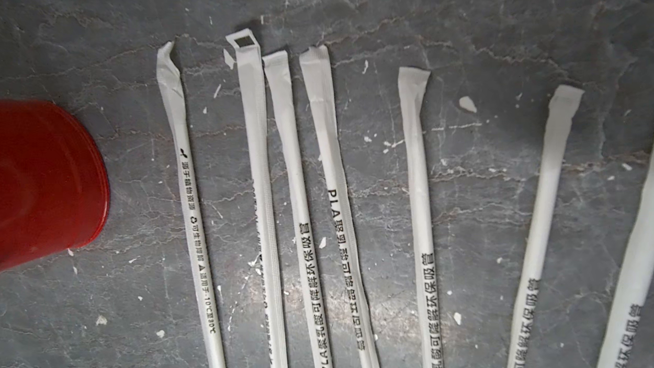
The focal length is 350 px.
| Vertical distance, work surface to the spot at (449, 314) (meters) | 0.00 |
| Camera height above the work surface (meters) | 0.18 |
